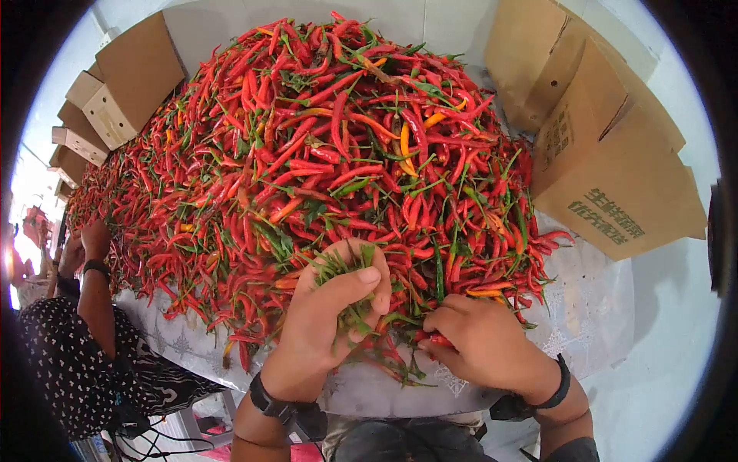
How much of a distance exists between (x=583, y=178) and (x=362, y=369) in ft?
1.24

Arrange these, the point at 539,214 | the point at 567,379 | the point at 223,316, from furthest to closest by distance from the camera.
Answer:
1. the point at 539,214
2. the point at 223,316
3. the point at 567,379

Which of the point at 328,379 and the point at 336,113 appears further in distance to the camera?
the point at 328,379

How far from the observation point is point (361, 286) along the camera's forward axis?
0.15 m

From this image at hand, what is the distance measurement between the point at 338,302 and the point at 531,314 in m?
0.28

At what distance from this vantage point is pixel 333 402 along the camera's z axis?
250 mm

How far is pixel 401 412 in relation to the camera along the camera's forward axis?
0.24 metres

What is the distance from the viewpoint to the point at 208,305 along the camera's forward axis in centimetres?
29.4

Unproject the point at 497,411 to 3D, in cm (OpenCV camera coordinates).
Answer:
(15.3, 20.7, 19.3)

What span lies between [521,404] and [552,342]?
12.4cm

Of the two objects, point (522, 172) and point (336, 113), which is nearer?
point (336, 113)

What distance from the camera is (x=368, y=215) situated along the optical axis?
0.835ft

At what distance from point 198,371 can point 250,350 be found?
0.13 m

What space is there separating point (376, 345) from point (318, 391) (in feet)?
0.30

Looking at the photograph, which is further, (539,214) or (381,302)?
(539,214)

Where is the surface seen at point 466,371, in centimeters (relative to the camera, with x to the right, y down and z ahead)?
(8.9, 12.2, 17.8)

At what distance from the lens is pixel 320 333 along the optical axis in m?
0.15

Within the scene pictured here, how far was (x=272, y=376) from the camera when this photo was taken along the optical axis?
17.4cm

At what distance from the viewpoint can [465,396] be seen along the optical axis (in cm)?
24.0

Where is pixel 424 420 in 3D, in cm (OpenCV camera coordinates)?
(10.4, 33.6, 33.3)

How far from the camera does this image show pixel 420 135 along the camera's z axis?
230 millimetres

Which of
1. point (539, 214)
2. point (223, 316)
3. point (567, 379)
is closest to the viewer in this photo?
point (567, 379)

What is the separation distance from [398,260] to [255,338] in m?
0.22
